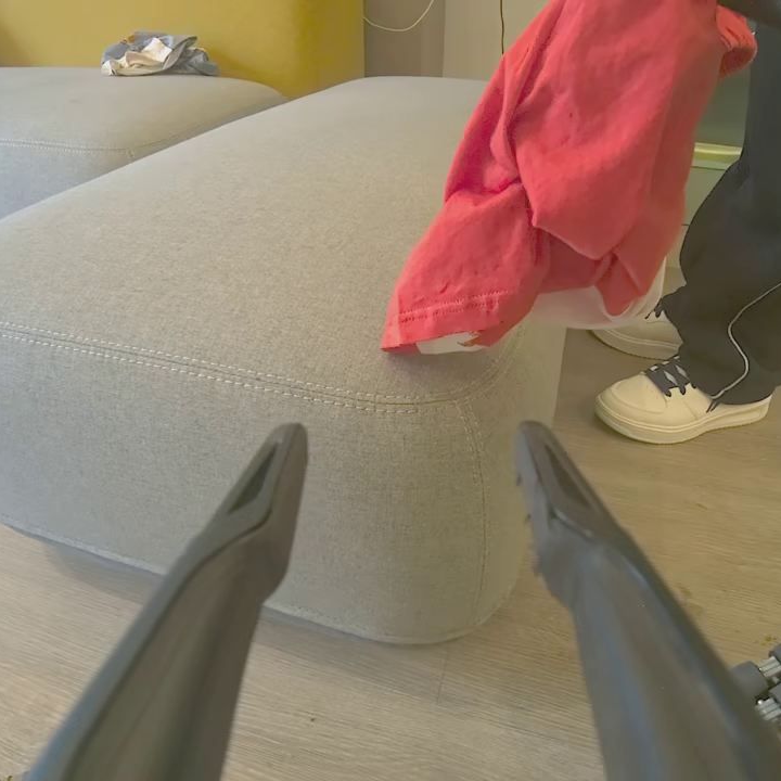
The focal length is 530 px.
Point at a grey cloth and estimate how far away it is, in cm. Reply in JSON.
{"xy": [142, 323], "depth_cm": 36.9}
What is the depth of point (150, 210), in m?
0.475
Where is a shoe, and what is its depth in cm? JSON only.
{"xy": [653, 408], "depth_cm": 79.4}
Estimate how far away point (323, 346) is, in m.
0.348
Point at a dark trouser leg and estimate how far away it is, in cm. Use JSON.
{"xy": [755, 229], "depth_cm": 63.7}
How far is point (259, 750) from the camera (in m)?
0.465
